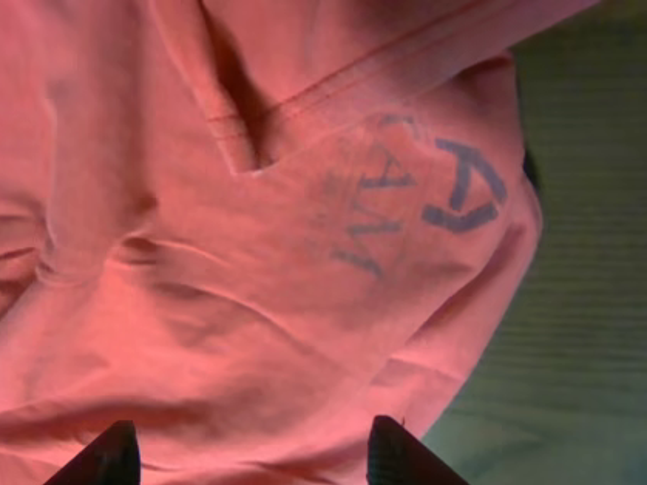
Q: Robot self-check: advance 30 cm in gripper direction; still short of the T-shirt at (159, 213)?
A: No.
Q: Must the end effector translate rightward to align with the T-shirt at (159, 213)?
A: No.
